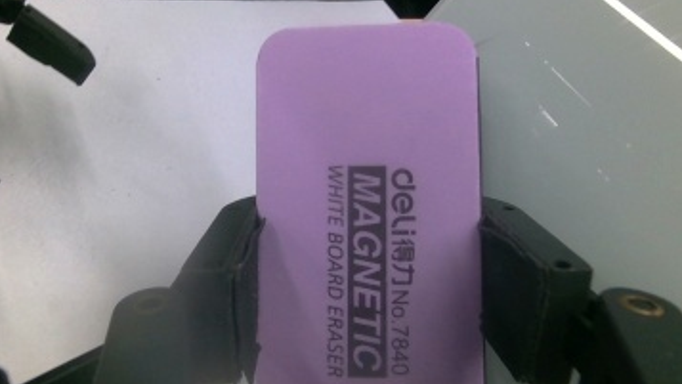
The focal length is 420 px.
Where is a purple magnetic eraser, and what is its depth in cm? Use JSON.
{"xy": [371, 341], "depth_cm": 8.8}
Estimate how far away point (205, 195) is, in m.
0.270
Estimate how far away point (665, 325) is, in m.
0.061
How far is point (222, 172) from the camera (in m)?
0.284
